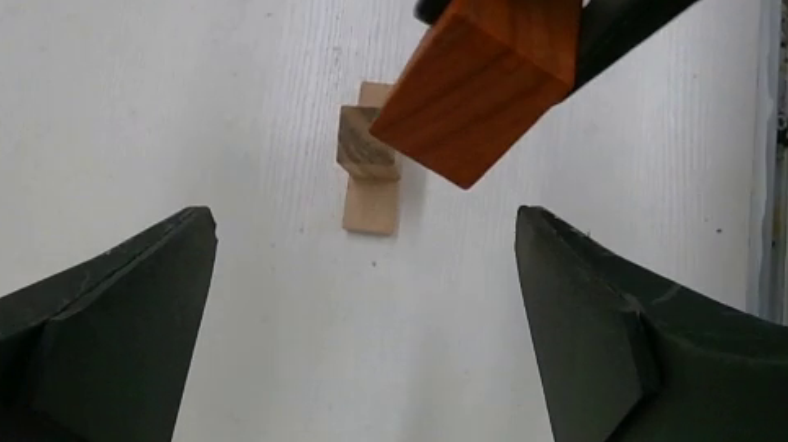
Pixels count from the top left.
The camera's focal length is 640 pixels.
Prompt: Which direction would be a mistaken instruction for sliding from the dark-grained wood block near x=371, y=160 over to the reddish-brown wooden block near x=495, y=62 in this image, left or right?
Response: left

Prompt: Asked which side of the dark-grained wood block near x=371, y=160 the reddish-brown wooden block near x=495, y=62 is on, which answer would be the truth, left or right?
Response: right

